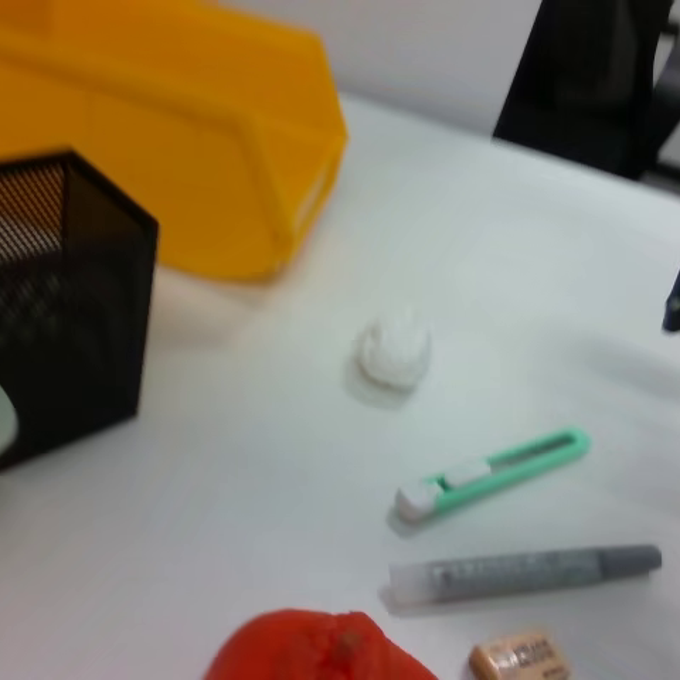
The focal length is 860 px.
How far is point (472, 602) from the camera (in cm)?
36.9
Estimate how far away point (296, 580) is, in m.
0.360
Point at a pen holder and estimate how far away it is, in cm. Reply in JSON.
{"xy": [41, 298], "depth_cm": 32.8}
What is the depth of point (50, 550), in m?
0.348
